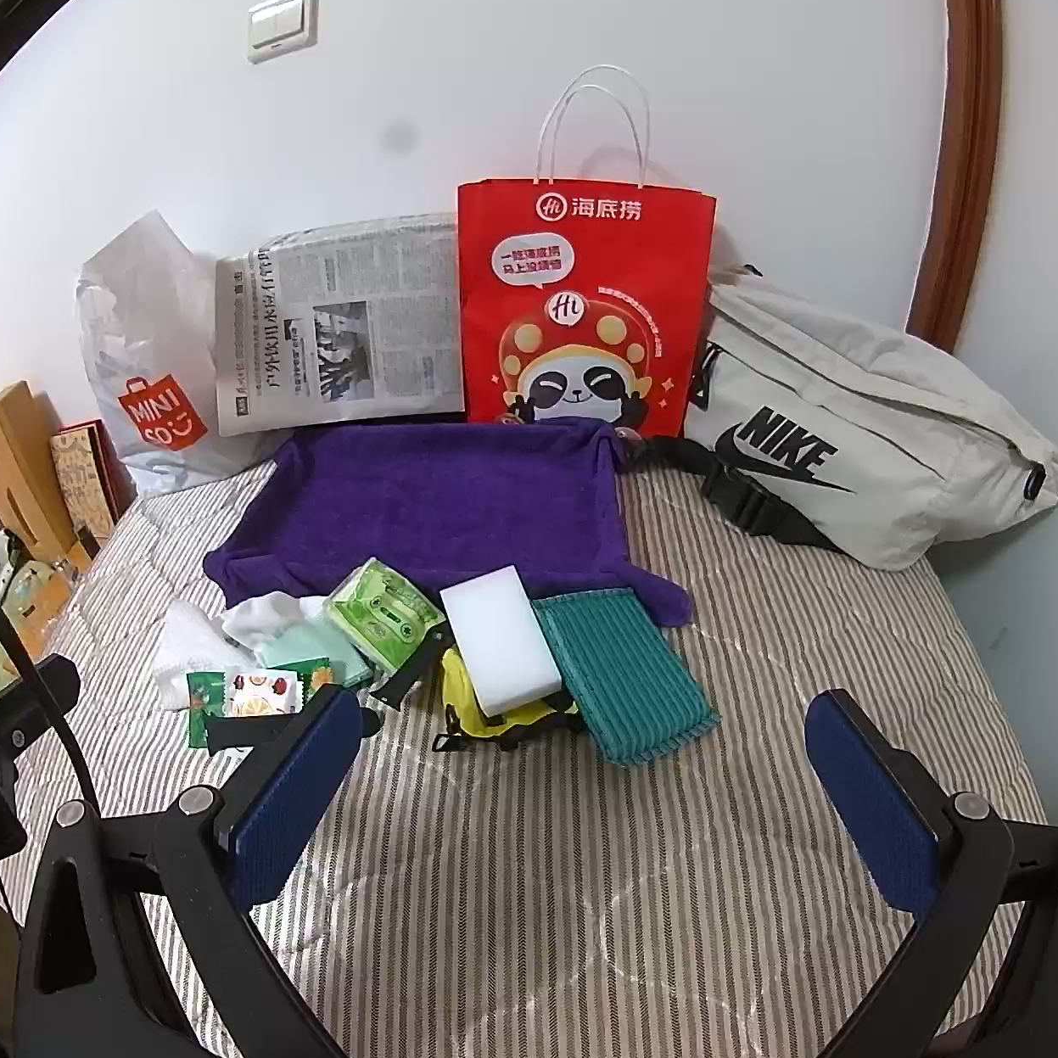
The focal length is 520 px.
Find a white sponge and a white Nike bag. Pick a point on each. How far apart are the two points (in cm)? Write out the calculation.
White sponge: pixel (500, 642), depth ≈ 29.8 cm
White Nike bag: pixel (859, 423), depth ≈ 39.4 cm
Difference in the image plane ≈ 32.5 cm
Depth difference = 39.4 − 29.8 = 9.6 cm
Straight-line distance = √(difference in the image plane² + depth difference²) = √(32.5² + 9.6²) = 33.9 cm
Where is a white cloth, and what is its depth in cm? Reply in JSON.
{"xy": [193, 642], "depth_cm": 29.7}
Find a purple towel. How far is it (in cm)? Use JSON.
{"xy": [448, 504], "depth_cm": 46.7}
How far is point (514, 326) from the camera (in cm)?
46.2
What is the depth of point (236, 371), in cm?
42.2
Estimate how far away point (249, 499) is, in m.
0.473
